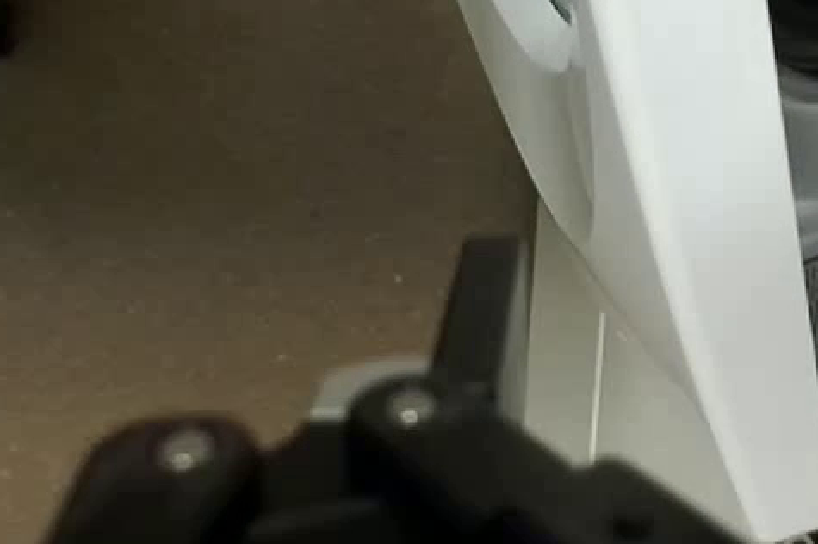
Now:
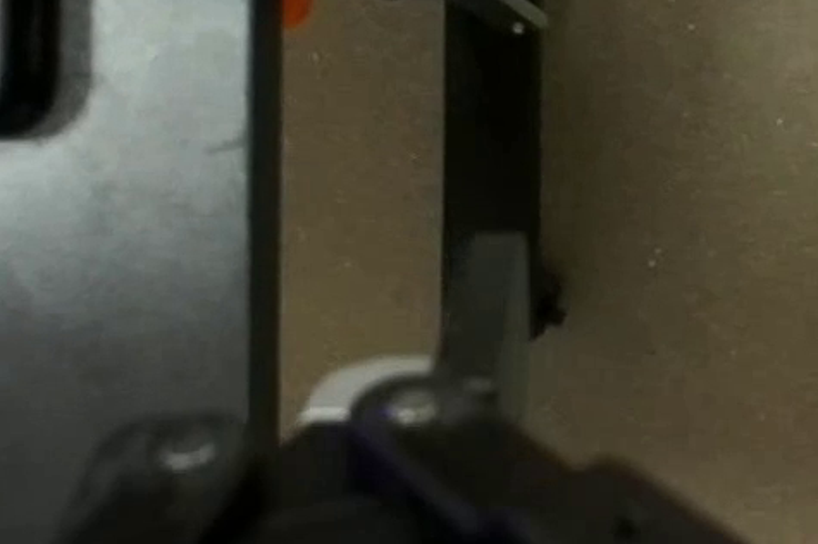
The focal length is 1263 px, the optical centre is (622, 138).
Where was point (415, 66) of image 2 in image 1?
out of view
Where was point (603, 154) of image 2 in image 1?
out of view
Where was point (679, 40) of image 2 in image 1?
out of view
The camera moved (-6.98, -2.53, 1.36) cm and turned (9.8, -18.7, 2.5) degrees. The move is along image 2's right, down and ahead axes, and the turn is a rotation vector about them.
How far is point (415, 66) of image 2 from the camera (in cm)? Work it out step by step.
Match in image 1: out of view, so can't triangulate
Depth ≈ 95.4 cm
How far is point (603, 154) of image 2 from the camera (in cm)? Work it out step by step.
Match in image 1: out of view, so can't triangulate
Depth ≈ 93.9 cm
